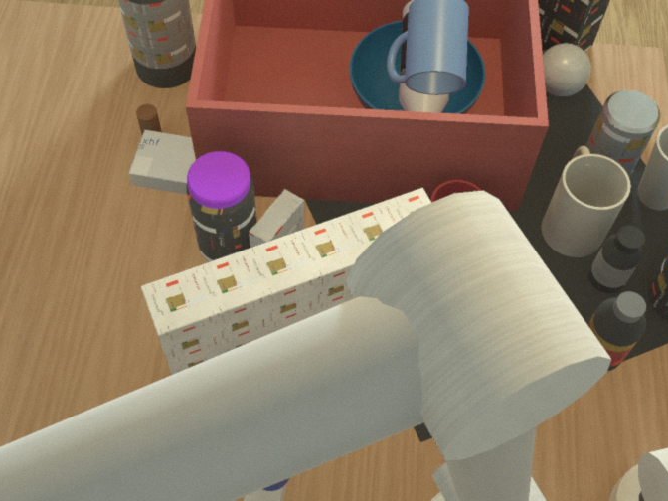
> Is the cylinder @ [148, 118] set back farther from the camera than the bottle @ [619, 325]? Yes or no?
Yes.
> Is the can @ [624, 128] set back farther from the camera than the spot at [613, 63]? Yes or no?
No.
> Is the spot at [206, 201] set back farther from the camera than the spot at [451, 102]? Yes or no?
No.
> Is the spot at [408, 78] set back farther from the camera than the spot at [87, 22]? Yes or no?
No.
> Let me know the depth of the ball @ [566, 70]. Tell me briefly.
Approximately 1162 mm.
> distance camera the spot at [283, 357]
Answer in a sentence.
The camera is 350 mm from the spot at [283, 357].
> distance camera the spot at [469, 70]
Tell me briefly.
Estimated at 1185 mm.
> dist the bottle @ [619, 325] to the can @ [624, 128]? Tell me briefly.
Roughly 246 mm.
